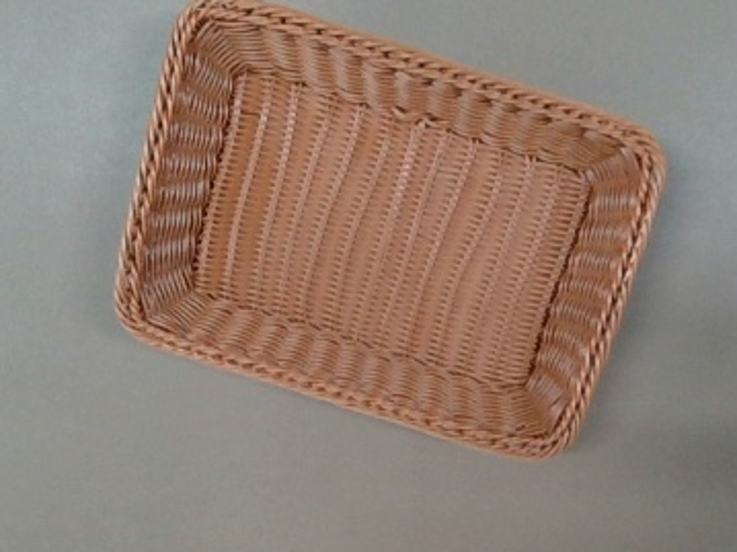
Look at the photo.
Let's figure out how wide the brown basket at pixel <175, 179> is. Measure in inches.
about 9.7 inches
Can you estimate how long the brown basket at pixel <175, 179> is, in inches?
about 13.7 inches
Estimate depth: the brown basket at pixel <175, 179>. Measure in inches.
about 22.3 inches
